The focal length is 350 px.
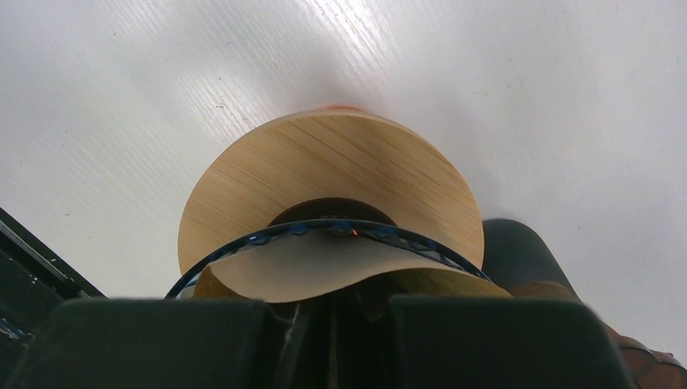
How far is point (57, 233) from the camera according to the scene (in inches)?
11.21

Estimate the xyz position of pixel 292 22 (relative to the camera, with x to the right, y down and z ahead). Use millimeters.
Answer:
(-32, -113, 230)

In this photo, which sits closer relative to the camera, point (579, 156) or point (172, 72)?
point (172, 72)

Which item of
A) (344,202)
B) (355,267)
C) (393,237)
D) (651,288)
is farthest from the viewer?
(651,288)

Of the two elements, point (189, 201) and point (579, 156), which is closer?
point (189, 201)

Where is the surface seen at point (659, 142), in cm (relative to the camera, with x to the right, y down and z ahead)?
(24.9, -3.9, 26.9)

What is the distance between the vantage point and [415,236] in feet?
0.331

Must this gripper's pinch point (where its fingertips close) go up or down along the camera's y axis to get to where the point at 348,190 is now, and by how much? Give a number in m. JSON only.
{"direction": "up", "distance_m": 0.019}

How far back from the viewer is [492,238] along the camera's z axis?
0.272 meters

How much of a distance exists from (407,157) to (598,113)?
0.226 m

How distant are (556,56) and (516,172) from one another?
8.7 centimetres

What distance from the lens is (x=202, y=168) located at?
0.267 m

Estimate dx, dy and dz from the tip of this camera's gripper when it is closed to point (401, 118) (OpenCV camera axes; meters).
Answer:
(0.047, -0.073, 0.107)

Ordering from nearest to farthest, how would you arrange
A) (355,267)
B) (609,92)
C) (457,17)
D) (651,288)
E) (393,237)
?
1. (355,267)
2. (393,237)
3. (457,17)
4. (609,92)
5. (651,288)

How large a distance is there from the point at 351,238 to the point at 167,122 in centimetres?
21.0

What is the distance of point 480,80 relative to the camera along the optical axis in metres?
0.248

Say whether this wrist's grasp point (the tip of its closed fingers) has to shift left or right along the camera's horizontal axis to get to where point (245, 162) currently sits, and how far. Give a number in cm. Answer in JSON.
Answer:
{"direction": "left", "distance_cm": 3.0}

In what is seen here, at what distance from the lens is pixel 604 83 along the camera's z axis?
251 mm

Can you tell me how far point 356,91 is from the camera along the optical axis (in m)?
0.248

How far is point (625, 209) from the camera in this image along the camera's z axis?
0.292 meters

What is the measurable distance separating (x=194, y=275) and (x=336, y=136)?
0.199 feet

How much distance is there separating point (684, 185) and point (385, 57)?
0.271 metres

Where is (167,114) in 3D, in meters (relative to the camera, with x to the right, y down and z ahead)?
(-0.125, -0.056, 0.250)

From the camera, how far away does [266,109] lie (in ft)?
0.825

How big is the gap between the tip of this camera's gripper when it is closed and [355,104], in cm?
13.2

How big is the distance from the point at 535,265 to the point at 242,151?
8.56 inches

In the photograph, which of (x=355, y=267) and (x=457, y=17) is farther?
(x=457, y=17)
